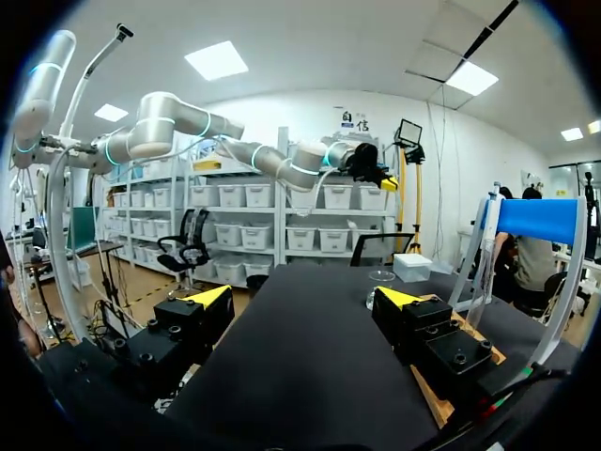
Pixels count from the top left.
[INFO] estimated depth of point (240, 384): 0.6ft
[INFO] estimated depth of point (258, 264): 6.8ft
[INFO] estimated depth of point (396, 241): 3.8ft
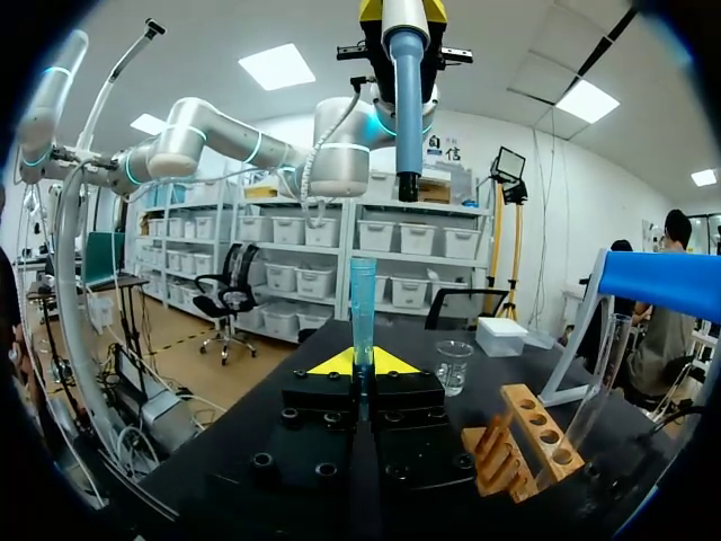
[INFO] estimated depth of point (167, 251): 7.7ft
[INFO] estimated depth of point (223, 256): 7.4ft
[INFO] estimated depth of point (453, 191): 7.3ft
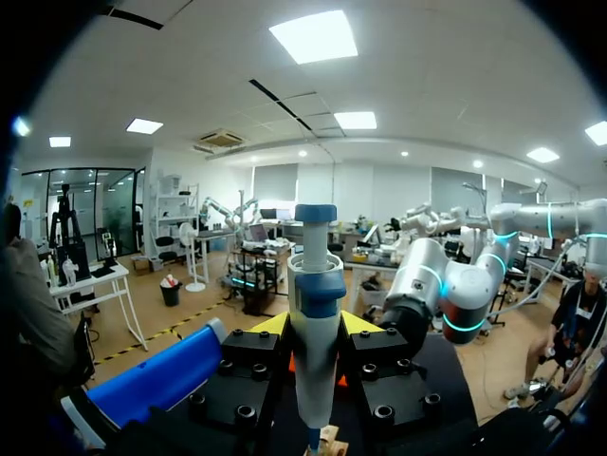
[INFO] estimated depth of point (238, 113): 8.1ft
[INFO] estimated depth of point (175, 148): 11.8ft
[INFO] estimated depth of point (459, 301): 0.9ft
